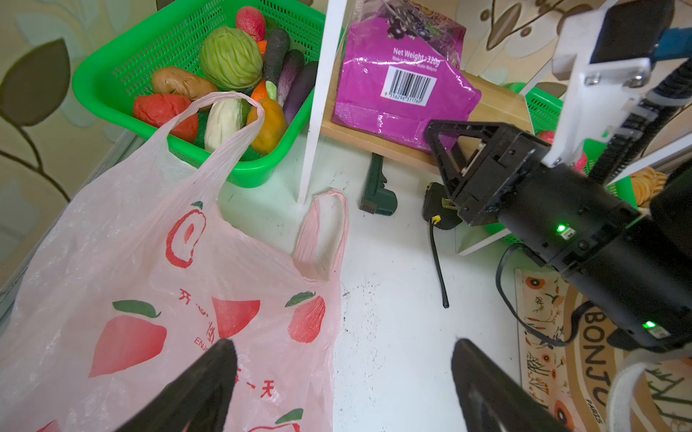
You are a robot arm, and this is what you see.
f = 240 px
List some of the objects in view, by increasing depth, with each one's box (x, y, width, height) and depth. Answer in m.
pink plastic bag: [0, 92, 348, 340]; 0.206 m
green plastic basket: [73, 0, 252, 188]; 0.312 m
brown potato: [151, 67, 66, 34]; 0.350 m
wooden shelf: [321, 61, 212, 113]; 0.351 m
green cabbage: [199, 26, 64, 64]; 0.372 m
dark green cucumber: [263, 28, 27, 57]; 0.445 m
purple eggplant: [283, 61, 35, 63]; 0.447 m
purple eggplant: [277, 49, 28, 58]; 0.465 m

